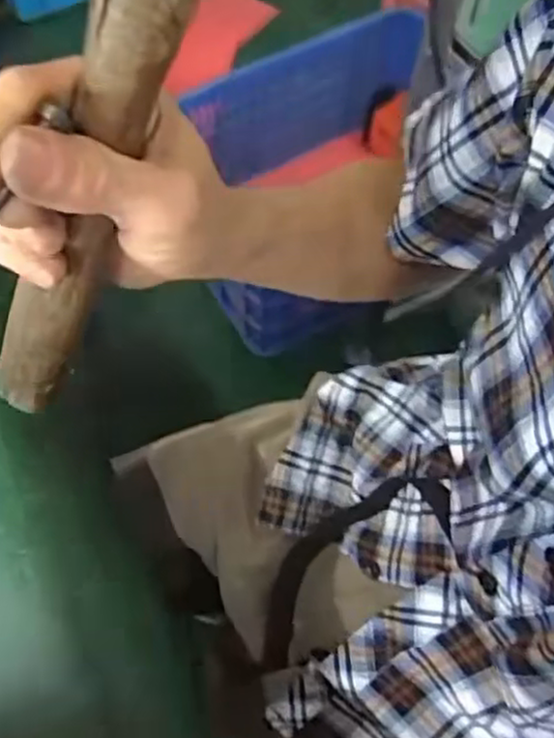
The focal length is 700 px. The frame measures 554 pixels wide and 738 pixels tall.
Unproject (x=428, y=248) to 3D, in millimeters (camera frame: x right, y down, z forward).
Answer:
(87, -71, 405)

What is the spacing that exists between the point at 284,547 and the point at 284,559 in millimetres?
11

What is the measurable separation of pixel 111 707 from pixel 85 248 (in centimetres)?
28.3

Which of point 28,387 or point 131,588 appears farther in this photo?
point 131,588

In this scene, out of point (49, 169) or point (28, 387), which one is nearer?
point (49, 169)

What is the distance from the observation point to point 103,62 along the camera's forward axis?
20.0 centimetres

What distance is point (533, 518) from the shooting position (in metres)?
0.352

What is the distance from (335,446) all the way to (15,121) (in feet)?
1.411

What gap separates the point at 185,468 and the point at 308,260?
30.6cm

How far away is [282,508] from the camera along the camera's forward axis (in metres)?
0.573

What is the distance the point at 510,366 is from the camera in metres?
0.339

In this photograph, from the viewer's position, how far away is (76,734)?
39.7cm

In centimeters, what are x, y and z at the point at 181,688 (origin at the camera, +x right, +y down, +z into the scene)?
(-6.0, 19.4, 45.5)

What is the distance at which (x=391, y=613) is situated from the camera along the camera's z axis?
18.94 inches

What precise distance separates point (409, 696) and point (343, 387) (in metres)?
0.217

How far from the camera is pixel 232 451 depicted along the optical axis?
0.620m

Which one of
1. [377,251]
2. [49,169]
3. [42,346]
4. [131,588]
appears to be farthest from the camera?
[131,588]

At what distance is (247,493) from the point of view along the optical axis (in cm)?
59.6

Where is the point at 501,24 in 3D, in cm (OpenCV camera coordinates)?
(24.3, -37.4, 73.6)

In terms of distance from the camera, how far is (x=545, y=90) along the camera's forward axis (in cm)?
28.3

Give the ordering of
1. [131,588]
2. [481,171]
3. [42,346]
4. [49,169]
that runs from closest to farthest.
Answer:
[49,169] < [42,346] < [481,171] < [131,588]

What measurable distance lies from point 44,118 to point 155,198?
0.141 feet

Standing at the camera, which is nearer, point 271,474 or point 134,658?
point 134,658
